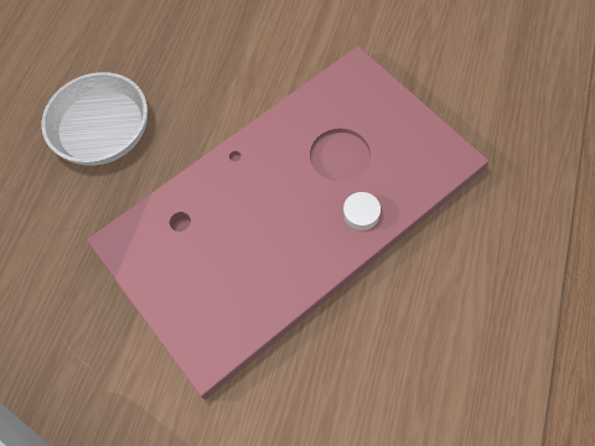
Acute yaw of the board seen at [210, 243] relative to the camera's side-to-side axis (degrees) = 40
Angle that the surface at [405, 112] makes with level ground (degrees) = 0
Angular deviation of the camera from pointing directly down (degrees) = 24
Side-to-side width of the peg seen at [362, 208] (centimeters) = 2
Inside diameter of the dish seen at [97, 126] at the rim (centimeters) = 6
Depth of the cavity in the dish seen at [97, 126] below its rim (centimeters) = 1
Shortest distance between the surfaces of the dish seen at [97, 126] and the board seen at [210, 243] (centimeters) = 3
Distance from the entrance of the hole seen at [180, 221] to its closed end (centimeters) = 1
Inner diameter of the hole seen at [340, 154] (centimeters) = 4
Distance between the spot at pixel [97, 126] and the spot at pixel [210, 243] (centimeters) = 12
